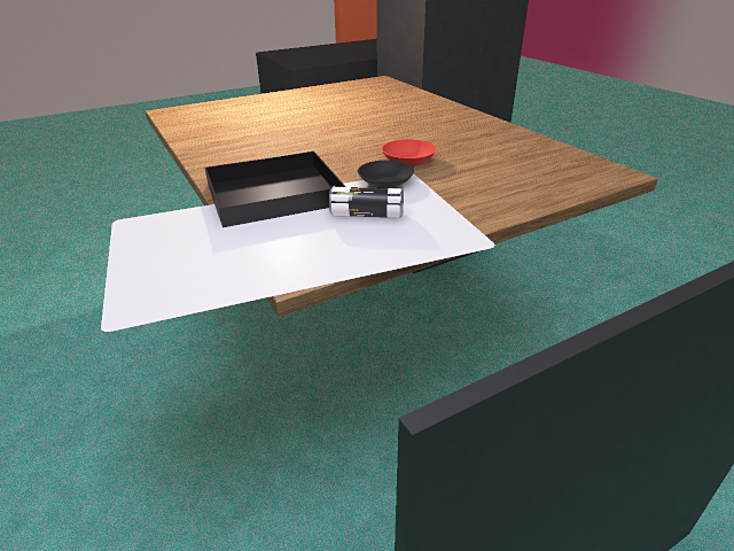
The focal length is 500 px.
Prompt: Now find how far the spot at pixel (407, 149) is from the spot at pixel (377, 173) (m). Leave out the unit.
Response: 0.147

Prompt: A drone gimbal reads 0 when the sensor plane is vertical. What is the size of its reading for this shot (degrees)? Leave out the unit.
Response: 34

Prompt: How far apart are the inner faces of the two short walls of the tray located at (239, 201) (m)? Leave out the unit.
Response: 0.233

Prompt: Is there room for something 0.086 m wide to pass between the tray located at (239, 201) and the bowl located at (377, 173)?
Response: No

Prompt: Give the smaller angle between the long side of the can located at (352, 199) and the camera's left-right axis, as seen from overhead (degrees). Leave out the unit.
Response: 6

